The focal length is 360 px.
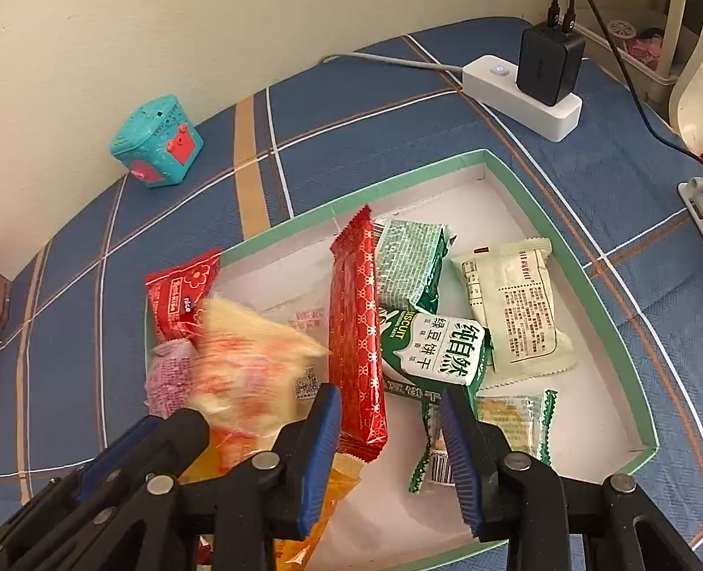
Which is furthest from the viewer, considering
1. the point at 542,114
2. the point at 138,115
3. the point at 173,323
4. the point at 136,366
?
the point at 138,115

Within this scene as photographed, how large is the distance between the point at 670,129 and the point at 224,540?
45.0cm

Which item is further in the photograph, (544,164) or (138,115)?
(138,115)

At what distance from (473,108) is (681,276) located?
0.783 feet

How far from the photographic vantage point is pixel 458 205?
0.836 feet

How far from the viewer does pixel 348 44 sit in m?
0.402

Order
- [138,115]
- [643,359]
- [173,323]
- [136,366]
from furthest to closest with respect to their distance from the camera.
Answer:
[138,115] → [136,366] → [173,323] → [643,359]

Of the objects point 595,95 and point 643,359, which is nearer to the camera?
point 643,359

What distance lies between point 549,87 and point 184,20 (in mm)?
403

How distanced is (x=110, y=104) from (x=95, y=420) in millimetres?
383

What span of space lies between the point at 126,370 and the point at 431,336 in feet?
0.893

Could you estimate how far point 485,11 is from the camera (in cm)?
38.6

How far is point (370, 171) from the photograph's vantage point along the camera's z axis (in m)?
0.291

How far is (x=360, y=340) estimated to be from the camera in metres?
0.158

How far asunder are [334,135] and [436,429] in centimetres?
27.2

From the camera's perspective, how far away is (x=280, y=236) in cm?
26.0

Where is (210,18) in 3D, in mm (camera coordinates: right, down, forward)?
(-178, -320, 318)

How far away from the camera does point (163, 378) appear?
16.6cm

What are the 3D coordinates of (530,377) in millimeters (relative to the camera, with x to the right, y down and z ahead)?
(105, 54, 187)

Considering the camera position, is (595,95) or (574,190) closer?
(574,190)

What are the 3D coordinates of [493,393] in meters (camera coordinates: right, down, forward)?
(0.082, 0.063, 0.191)

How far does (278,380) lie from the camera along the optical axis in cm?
14.7

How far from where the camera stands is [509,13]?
0.389 metres
